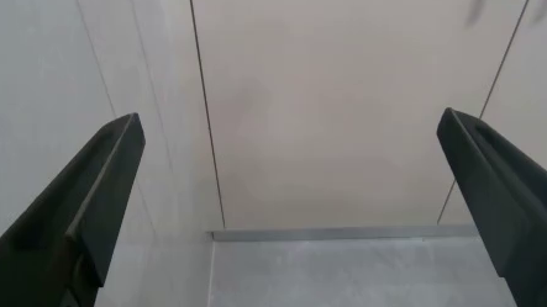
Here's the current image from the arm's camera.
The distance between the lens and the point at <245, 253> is 84cm.
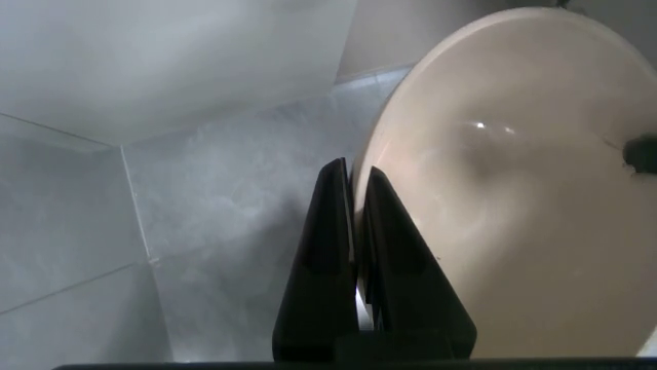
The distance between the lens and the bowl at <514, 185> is 16cm.
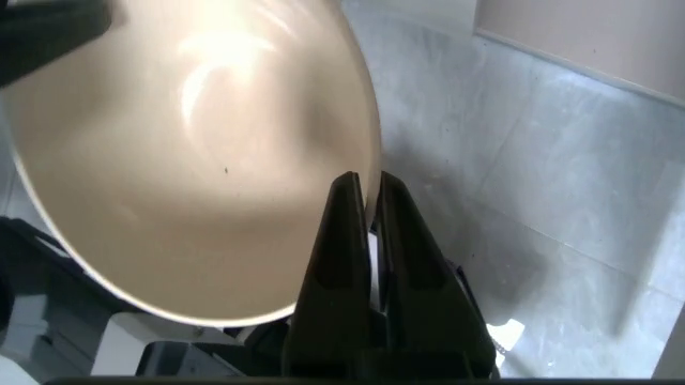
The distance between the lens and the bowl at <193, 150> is 19cm.
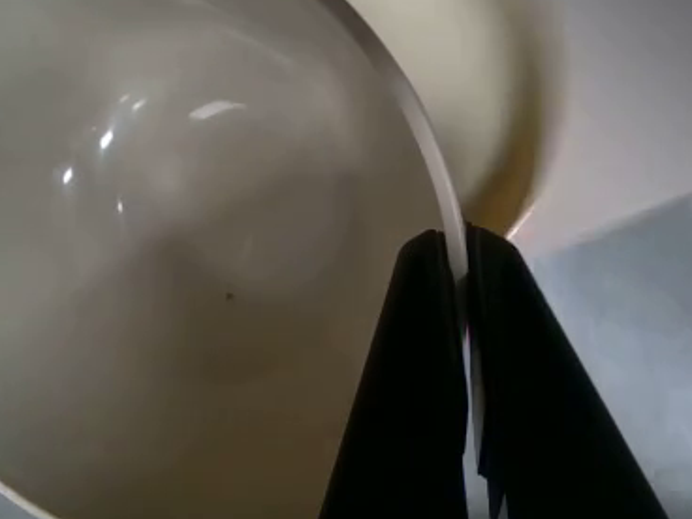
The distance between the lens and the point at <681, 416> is 58cm.
